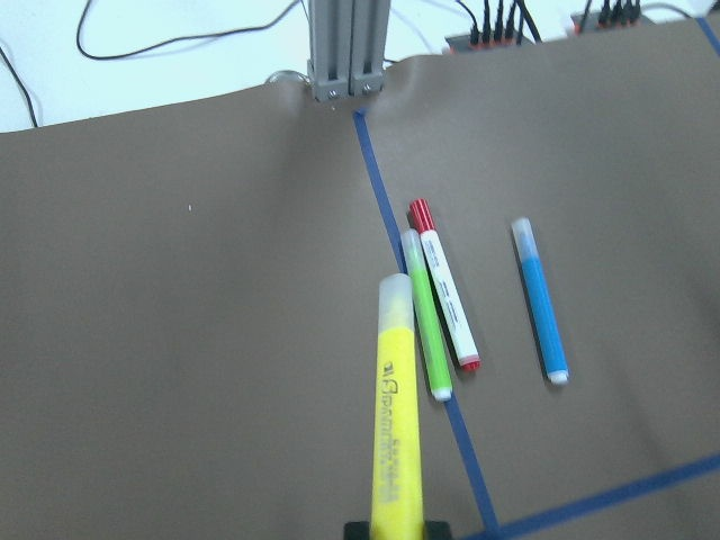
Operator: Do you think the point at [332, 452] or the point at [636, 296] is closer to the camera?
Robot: point at [332, 452]
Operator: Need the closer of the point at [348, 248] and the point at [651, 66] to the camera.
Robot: point at [348, 248]
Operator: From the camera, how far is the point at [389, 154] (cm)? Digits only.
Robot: 47.3
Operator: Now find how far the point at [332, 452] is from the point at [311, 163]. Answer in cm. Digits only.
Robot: 24.4
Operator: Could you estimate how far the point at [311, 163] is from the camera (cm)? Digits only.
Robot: 46.3
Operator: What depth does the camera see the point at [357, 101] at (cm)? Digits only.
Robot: 48.7
